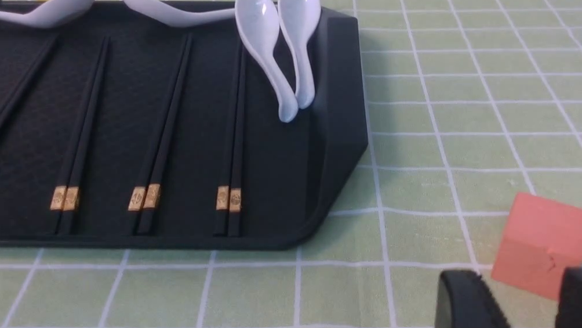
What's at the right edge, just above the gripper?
A reddish block.
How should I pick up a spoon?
Gently grip it by the handle.
How much distance separates the camera from the orange cube at 539,244 (cm)?
26.2
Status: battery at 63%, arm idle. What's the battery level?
The battery is at 63%.
How far from point 225,302 is the orange cube at 539,244 (cm)?
16.5
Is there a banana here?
No, there isn't.
